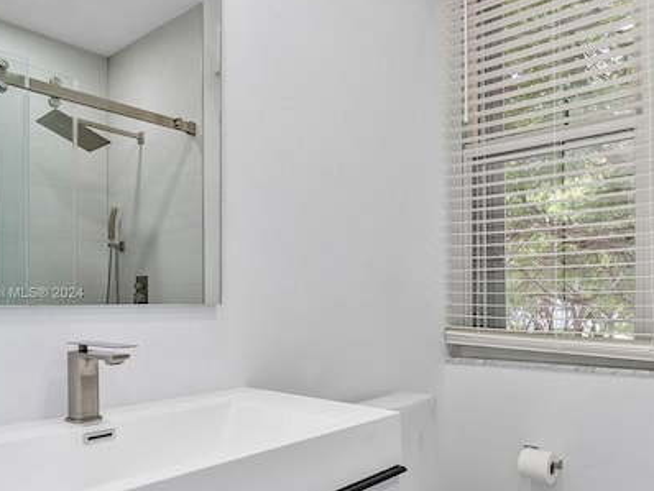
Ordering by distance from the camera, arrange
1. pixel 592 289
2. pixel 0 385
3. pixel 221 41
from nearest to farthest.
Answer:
pixel 0 385 → pixel 221 41 → pixel 592 289

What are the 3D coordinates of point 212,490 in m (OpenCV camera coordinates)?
(-0.14, 0.31, 0.70)

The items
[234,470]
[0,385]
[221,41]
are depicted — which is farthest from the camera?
[221,41]

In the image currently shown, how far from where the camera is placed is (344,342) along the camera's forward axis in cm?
156

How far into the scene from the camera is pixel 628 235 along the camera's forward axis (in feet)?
5.06

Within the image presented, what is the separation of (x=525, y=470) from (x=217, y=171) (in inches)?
47.0

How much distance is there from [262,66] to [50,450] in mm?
954

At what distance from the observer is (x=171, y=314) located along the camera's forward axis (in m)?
1.21

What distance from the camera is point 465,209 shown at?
1.94m

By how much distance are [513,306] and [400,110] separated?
75 centimetres

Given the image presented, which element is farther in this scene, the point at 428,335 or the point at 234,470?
the point at 428,335

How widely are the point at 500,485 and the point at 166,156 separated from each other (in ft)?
4.58

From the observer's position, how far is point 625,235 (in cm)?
155

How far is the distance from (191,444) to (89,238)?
1.41 feet

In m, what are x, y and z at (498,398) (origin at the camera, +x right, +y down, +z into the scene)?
(0.57, 0.51, 1.74)

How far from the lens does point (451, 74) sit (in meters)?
2.01

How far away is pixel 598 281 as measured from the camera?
159 centimetres

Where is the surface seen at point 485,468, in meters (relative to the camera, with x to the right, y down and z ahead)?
(0.53, 0.75, 1.74)

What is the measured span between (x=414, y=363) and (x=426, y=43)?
1.10 meters

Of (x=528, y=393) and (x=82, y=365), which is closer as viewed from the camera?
(x=82, y=365)

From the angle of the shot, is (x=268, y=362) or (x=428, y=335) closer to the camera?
(x=268, y=362)

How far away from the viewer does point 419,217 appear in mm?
1869

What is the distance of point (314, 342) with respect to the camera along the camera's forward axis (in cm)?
147
